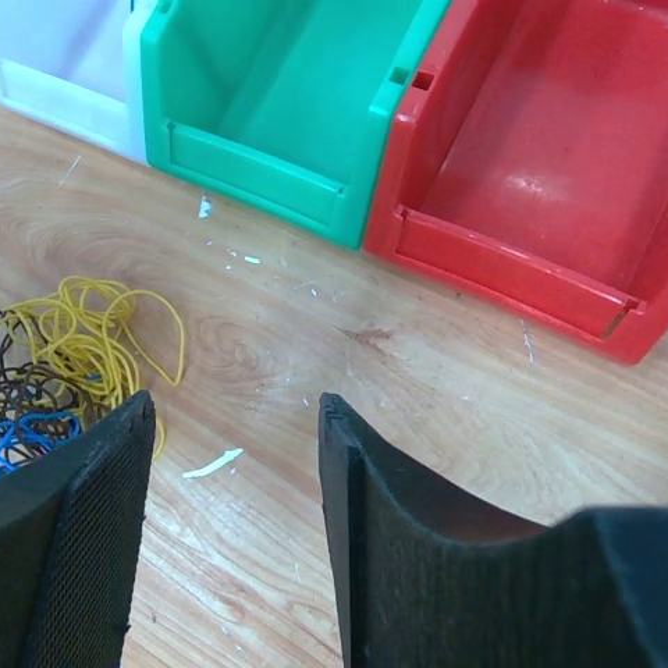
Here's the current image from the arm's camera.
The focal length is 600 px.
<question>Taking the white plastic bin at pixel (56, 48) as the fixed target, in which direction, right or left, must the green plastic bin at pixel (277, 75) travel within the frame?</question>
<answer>left</answer>
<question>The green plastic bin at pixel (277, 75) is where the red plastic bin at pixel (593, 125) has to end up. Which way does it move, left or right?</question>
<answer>left</answer>
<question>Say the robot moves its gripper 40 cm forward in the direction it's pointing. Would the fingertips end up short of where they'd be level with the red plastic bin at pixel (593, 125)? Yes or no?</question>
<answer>no</answer>
